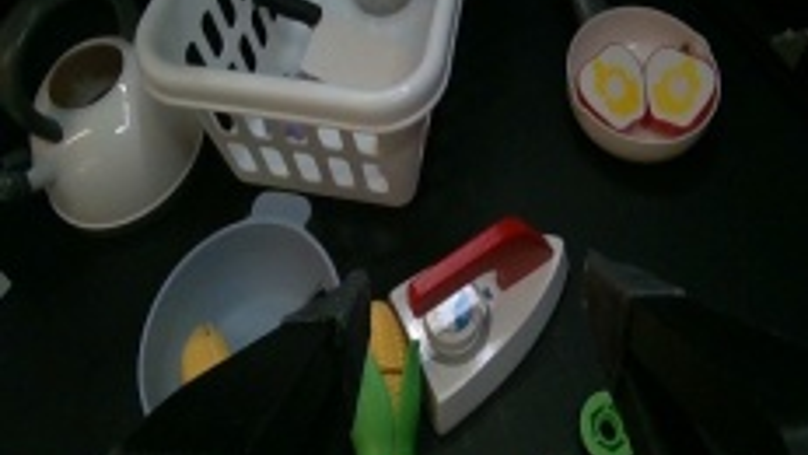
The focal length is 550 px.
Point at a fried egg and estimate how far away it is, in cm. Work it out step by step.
Pixel: (648, 82)
Endpoints: (648, 91), (715, 91)
Span in the image = 715 - 648 = 67 px
True span: about 4.9 cm
Depth = focal length * true span / span in the image = 550 * 4.9 / 67 = 40.2 cm
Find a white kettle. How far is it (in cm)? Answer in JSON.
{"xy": [92, 127], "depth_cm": 38.8}
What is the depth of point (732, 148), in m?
0.44
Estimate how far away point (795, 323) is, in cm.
37.0
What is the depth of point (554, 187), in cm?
42.6
